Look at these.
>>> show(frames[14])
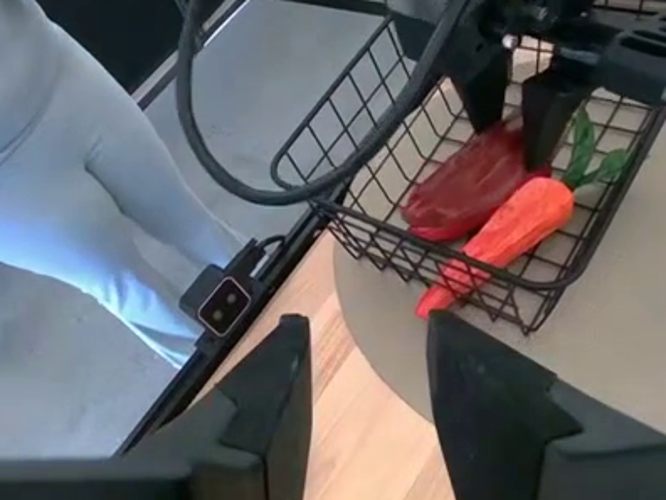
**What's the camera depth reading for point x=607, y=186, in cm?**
44 cm

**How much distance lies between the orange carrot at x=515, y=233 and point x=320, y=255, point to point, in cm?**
17 cm

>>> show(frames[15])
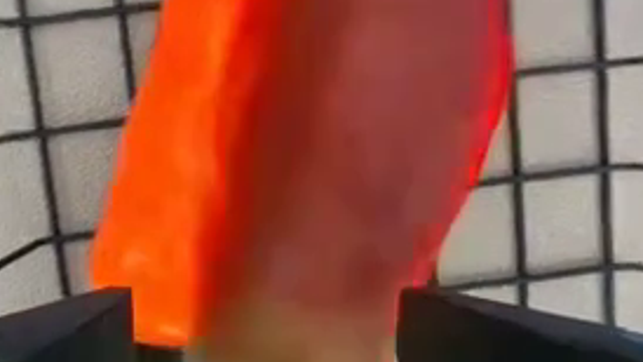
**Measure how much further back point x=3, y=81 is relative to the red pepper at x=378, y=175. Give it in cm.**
5 cm

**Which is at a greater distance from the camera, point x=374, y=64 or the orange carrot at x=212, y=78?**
the orange carrot at x=212, y=78

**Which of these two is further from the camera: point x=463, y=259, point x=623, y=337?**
point x=463, y=259

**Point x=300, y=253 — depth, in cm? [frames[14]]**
51 cm

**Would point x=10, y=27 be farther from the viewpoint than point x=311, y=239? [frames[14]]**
yes

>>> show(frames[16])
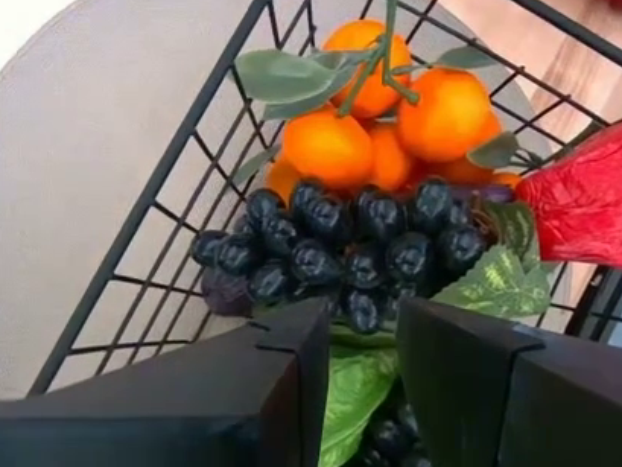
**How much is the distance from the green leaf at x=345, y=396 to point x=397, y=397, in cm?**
3 cm

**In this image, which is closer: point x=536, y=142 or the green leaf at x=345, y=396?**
the green leaf at x=345, y=396

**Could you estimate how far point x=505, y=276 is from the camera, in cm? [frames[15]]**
23 cm

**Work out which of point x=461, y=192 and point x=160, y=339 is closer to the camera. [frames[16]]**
point x=461, y=192

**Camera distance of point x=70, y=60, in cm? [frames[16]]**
29 cm

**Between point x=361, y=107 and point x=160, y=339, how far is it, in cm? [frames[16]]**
17 cm

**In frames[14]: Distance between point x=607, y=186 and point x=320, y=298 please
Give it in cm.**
25 cm

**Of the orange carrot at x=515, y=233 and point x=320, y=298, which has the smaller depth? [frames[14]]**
the orange carrot at x=515, y=233

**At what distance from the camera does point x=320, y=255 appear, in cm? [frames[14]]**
50 cm

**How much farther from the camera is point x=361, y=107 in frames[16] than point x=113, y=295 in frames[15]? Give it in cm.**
14 cm

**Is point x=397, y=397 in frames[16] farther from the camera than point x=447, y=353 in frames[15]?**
yes

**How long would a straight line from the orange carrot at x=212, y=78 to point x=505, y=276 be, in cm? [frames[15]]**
11 cm

